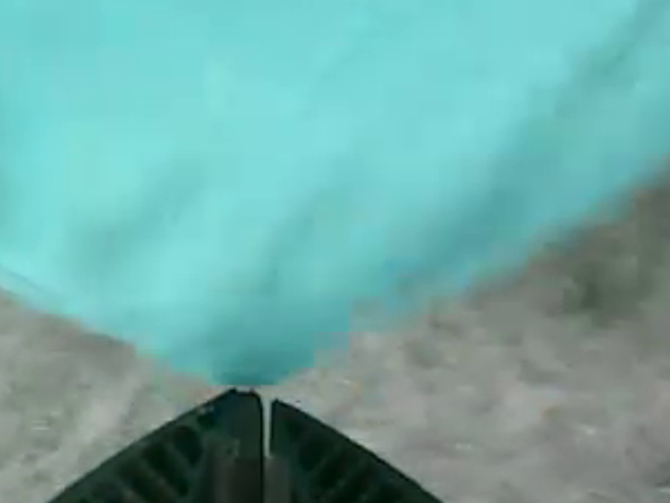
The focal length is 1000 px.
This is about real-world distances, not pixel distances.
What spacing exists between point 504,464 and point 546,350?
0.077 ft

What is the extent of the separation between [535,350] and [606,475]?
1.09 inches

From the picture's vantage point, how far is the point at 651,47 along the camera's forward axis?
0.417 feet

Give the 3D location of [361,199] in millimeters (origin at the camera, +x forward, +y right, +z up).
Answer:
(130, 3, 7)

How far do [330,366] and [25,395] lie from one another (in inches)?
1.99

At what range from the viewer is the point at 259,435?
0.12 metres

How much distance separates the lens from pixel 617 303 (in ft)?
0.48

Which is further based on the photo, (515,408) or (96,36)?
(515,408)

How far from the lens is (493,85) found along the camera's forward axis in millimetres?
129

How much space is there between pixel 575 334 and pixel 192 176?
0.06 m

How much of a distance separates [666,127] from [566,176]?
0.01m

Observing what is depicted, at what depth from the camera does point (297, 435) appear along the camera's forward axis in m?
0.12

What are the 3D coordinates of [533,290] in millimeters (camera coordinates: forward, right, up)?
(147, 29, -6)

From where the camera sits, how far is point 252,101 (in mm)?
127

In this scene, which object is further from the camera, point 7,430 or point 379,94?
point 7,430

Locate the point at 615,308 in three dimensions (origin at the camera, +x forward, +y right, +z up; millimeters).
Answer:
(147, 41, -8)

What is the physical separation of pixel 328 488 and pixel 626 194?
0.192 feet

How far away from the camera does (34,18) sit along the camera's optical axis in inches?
5.03

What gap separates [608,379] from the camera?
15.3 cm

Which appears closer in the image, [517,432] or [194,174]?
[194,174]

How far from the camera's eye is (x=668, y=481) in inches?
6.38
